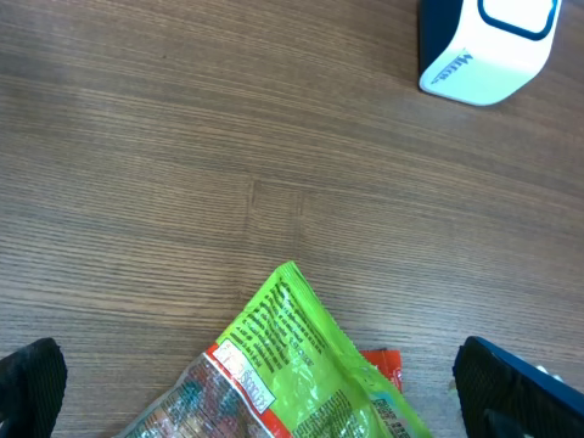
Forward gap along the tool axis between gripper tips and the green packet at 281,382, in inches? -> About 3.6 inches
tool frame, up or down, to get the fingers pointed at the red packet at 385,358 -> Down
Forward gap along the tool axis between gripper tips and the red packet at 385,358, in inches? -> About 5.2 inches
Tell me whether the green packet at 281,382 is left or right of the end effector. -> Right
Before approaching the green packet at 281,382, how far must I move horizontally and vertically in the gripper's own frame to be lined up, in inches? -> Right by 0.4 inches, then down by 4.4 inches
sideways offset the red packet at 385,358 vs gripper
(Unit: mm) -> Right by 84 millimeters
